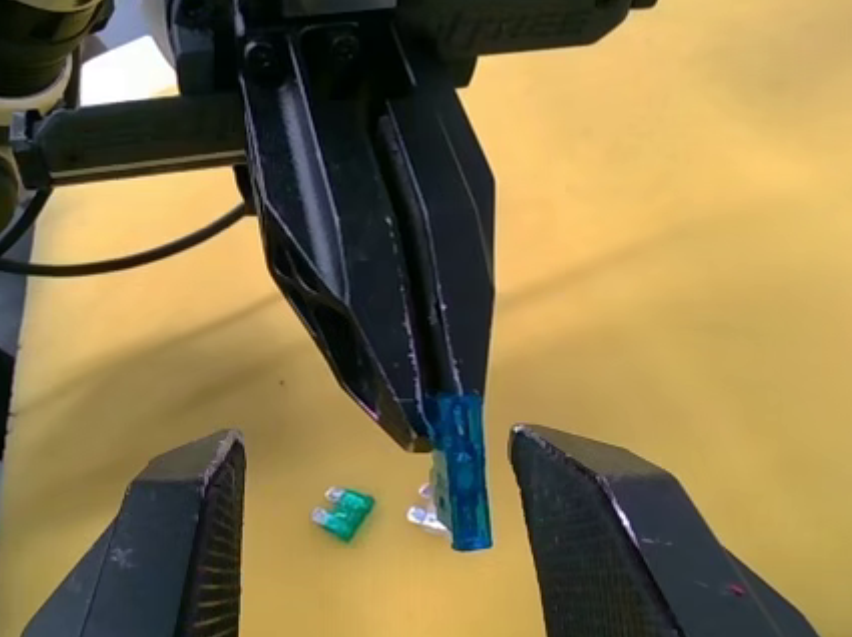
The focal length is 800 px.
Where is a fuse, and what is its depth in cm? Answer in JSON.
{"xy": [464, 479], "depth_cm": 10.0}
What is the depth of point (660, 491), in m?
0.073
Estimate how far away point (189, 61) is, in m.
0.141
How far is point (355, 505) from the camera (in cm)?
26.7
